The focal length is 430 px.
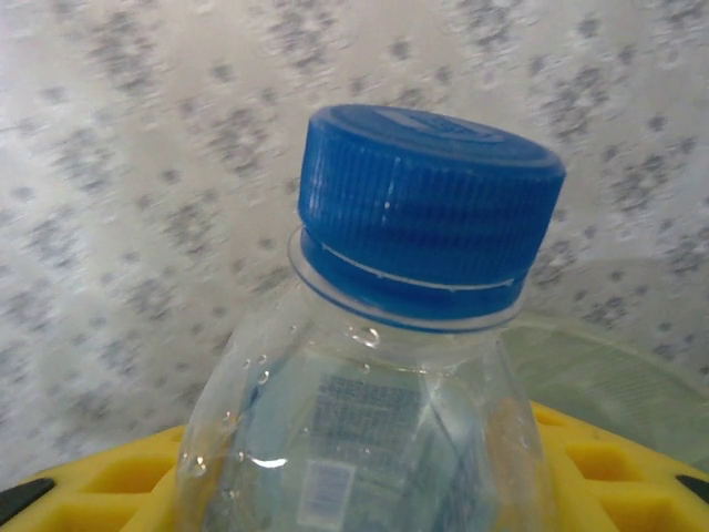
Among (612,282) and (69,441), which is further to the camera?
(69,441)

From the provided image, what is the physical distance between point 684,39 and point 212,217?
1.117 ft

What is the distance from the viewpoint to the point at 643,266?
361 mm

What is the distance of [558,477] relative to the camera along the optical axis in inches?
2.44

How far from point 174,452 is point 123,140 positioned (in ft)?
0.965

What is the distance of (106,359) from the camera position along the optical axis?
1.384 ft

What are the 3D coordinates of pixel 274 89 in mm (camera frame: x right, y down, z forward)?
(-54, -117, 286)

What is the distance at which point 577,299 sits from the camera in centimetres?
38.1

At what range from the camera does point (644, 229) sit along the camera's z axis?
34.2cm

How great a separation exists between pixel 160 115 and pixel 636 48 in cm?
31.5

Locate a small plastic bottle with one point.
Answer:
(388,421)

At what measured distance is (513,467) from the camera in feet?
0.215

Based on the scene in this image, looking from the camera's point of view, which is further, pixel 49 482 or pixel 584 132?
pixel 584 132

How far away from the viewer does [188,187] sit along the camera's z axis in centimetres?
32.3

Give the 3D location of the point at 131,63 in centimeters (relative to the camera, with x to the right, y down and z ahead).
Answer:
(-14.5, -13.1, 27.7)

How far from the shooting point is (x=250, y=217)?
337 mm

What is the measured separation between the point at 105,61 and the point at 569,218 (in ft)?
1.141

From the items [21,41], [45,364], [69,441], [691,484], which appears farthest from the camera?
[69,441]
